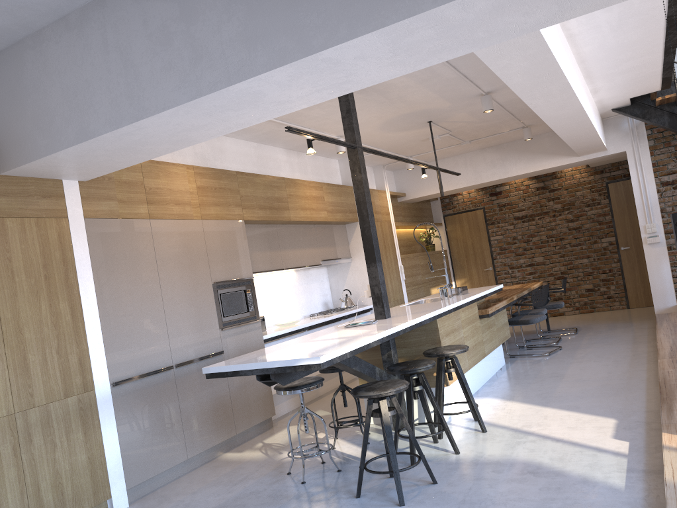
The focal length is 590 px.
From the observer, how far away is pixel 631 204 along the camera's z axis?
9.58 meters

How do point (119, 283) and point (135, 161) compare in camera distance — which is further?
point (119, 283)

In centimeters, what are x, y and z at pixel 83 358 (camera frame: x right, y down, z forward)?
(-168, 68, 384)

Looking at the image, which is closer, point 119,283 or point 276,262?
point 119,283

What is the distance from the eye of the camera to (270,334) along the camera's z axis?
5.70 meters

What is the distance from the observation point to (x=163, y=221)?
15.4 ft

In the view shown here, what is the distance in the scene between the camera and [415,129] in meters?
6.90

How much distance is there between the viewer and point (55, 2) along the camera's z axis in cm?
307

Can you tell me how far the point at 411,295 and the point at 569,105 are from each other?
179 inches

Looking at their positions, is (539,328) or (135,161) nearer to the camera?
(135,161)

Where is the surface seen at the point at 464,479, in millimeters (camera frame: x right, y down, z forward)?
(744, 1334, 3454)

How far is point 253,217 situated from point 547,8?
3.80 metres

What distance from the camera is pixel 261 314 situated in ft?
21.7

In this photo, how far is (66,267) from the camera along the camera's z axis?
385 centimetres

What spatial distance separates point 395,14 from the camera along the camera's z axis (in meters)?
2.32

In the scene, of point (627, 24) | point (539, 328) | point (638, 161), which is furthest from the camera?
point (539, 328)

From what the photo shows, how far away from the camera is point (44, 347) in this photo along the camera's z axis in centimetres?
362

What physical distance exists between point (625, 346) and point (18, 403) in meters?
6.00

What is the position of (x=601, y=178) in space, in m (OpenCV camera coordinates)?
(4.37, -1.26, 9.78)

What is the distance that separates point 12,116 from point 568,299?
9.01 m

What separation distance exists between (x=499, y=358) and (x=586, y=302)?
418 cm

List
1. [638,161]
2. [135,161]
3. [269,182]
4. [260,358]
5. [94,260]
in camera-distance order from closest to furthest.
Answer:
1. [260,358]
2. [135,161]
3. [94,260]
4. [269,182]
5. [638,161]

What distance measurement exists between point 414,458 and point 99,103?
9.37ft
